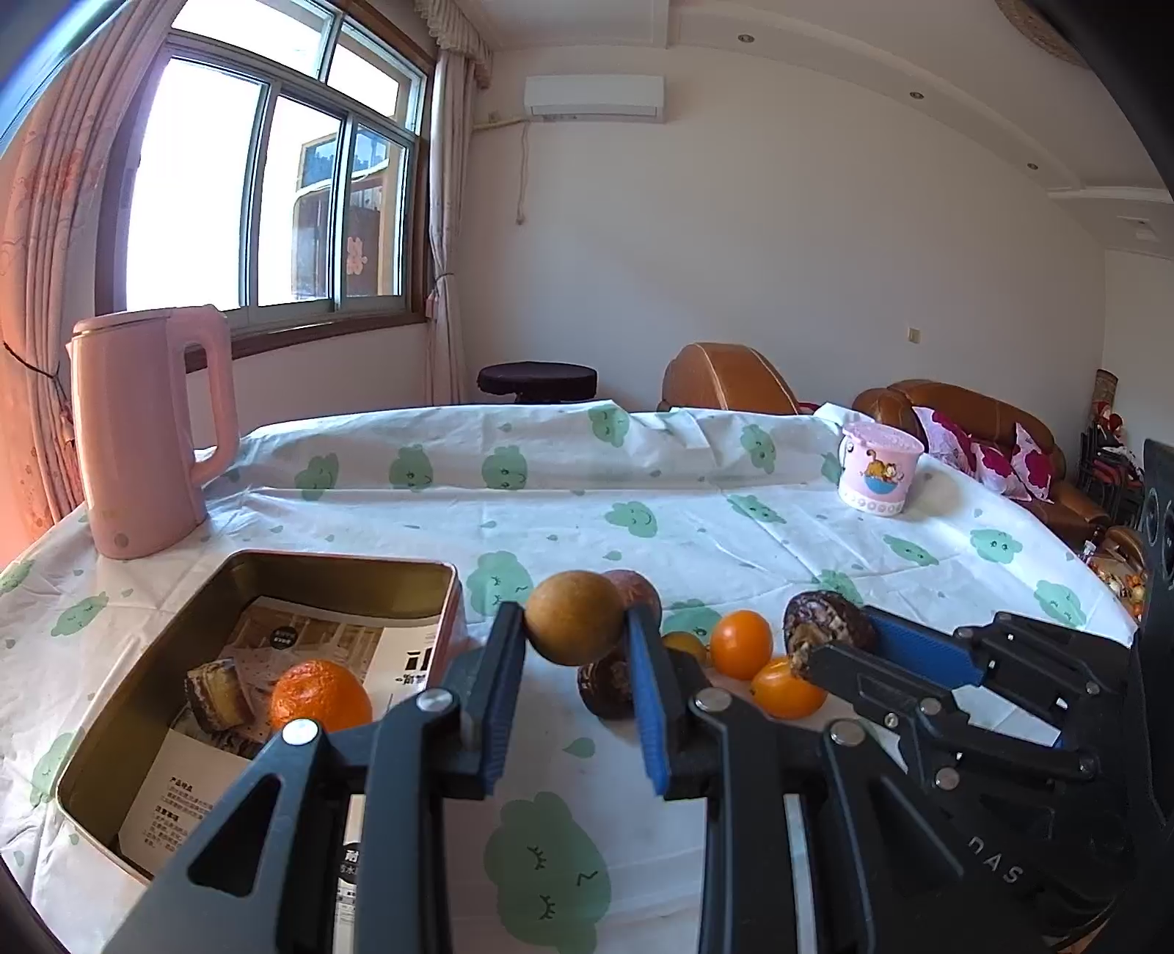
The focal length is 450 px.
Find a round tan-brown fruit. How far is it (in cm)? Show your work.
Position in the image: (577, 607)
Opposite edges: (524, 618), (622, 618)
Apparent size = 622 − 524 = 98 px
True size ≈ 2.5 cm
Distance = focal length × true size / apparent size = 450 × 2.5 / 98 = 11.5 cm
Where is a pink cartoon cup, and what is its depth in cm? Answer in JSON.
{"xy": [878, 455], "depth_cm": 39.3}
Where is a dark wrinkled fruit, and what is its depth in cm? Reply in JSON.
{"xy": [817, 617], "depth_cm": 13.9}
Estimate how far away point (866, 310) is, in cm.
209.8
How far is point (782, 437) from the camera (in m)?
0.49
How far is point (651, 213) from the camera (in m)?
2.10
